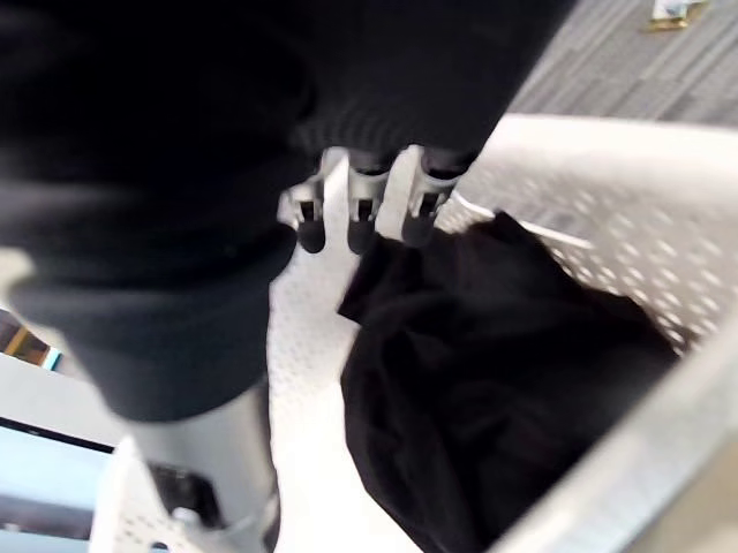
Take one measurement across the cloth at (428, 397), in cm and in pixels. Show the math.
True span ≈ 18.2 cm
Edges: (357, 469), (559, 267)
Span in the image = √((559 - 357)² + (469 - 267)²) = 286 px
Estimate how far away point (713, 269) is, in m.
0.166
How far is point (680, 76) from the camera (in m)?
0.726
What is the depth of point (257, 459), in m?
0.076
